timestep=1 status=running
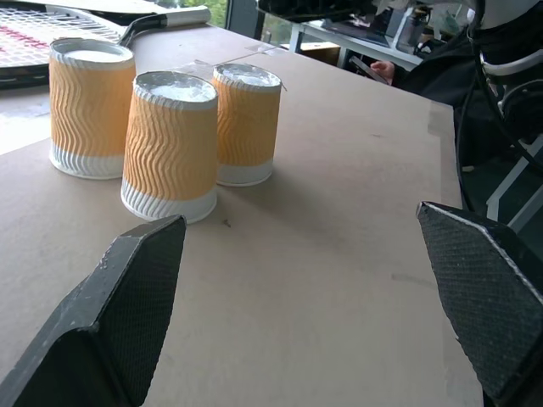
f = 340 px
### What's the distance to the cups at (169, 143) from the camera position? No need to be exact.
204 mm

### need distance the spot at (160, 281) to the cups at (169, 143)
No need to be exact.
140 mm

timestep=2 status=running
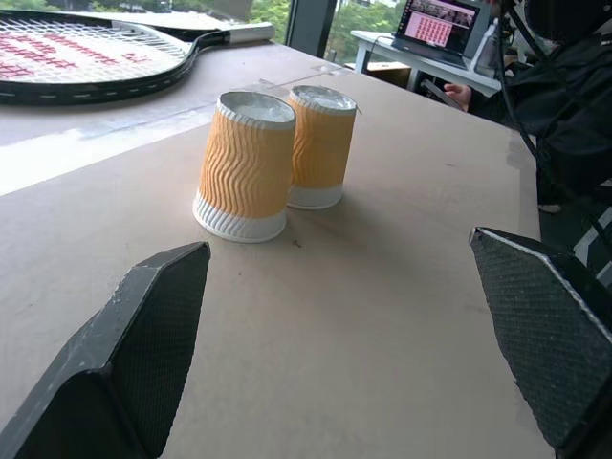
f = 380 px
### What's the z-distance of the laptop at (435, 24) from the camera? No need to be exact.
1566 mm

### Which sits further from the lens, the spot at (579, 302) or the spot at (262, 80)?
The spot at (262, 80)

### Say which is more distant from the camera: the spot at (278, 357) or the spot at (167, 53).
The spot at (167, 53)

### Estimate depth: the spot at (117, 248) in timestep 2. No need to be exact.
227 mm

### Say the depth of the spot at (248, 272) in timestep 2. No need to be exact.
237 mm

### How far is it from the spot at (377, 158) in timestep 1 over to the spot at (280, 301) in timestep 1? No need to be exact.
252 mm

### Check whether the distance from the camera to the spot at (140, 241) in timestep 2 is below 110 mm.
No

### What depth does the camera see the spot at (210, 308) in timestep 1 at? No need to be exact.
183 mm

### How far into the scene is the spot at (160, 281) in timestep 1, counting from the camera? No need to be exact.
81 mm

